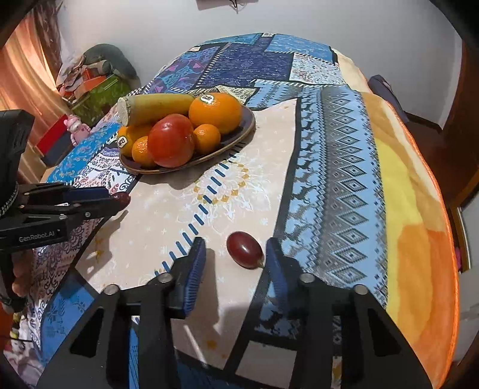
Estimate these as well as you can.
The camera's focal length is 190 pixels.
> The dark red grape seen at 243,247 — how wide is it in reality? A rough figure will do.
Roughly 2 centimeters.
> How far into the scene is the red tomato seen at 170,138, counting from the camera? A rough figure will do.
It's 15 centimeters away.
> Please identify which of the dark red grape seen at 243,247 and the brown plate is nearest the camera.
The dark red grape is in front.
